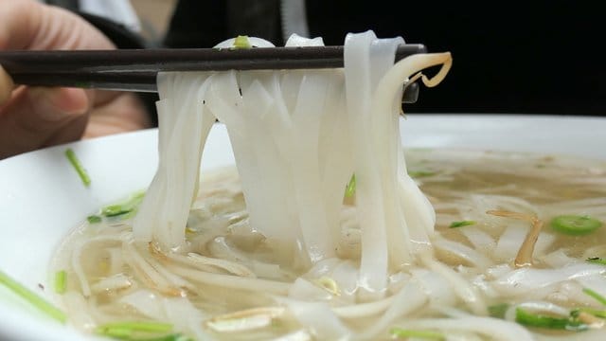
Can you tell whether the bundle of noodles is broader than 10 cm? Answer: no
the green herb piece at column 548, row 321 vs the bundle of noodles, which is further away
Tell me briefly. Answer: That's the bundle of noodles.
